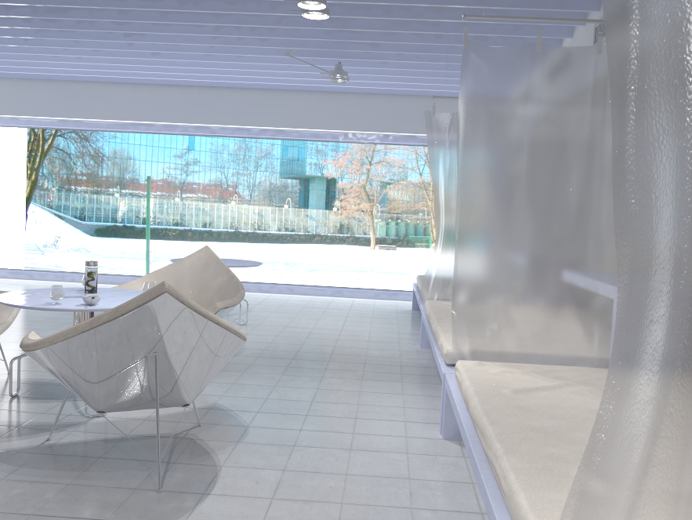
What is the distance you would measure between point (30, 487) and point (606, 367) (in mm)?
2471

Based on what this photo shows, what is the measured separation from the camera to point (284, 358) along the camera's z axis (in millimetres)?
4855

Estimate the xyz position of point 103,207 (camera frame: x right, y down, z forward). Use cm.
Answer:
(-357, -77, 1029)

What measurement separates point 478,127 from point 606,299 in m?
1.01

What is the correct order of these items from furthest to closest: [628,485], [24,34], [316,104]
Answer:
[316,104], [24,34], [628,485]

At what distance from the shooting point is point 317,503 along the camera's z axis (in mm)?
2488

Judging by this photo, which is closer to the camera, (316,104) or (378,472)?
(378,472)

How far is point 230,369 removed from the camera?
4.46m

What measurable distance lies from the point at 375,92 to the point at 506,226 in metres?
5.24

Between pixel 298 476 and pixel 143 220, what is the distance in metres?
8.17

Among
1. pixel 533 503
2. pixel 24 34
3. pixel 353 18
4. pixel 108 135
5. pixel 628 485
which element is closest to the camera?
pixel 628 485

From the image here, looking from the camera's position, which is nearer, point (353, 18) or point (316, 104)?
point (353, 18)

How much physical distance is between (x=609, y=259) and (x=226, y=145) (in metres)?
7.68

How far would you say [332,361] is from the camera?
4854mm

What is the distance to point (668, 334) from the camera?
1034 mm

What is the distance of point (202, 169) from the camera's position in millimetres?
10165

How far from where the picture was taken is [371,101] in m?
8.19

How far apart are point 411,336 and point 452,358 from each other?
2.55m

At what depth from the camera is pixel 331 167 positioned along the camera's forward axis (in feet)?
32.9

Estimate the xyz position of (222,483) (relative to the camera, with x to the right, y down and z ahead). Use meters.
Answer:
(-0.47, 0.84, 2.62)

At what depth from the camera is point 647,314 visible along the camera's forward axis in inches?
43.2

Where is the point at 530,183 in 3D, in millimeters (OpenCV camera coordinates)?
(859, -355, 3228)

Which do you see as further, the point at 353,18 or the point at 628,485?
the point at 353,18
